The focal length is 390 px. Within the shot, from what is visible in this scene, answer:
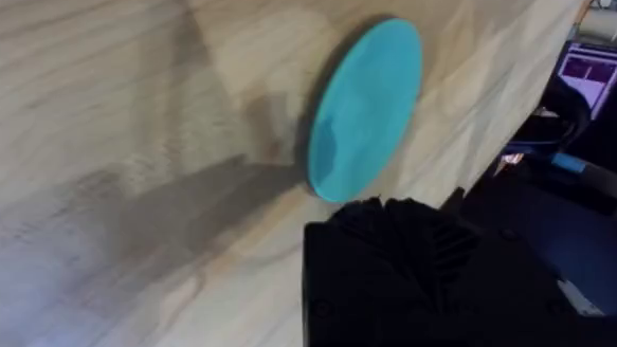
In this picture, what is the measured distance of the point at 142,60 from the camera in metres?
0.117

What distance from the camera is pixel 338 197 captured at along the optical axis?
250 millimetres

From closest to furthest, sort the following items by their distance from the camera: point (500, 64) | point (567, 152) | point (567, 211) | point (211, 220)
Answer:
point (211, 220)
point (500, 64)
point (567, 211)
point (567, 152)

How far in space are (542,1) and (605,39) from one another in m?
1.805

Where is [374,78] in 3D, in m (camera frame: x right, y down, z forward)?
(0.038, -0.054, 0.224)

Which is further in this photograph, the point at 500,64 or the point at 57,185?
the point at 500,64

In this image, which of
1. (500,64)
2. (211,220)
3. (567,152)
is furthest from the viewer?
(567,152)

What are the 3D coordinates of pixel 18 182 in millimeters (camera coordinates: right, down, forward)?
(-80, 2, 104)

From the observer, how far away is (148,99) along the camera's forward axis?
0.407 feet

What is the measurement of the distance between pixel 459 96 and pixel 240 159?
28.5 centimetres

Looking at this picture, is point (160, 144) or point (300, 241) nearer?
point (160, 144)

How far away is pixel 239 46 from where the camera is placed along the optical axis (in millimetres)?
144

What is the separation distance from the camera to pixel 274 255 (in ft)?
0.769

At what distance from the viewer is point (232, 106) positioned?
15.4cm

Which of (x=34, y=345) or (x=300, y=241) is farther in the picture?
(x=300, y=241)

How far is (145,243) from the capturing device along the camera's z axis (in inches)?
5.86

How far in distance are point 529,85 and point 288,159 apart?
2.012 ft

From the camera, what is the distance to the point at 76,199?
119 millimetres

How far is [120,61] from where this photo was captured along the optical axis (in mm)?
112

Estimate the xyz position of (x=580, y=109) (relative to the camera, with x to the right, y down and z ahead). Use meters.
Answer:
(0.876, -0.206, 1.277)

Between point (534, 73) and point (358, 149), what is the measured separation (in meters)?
0.543

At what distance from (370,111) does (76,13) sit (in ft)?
0.561

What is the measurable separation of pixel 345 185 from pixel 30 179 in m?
0.179
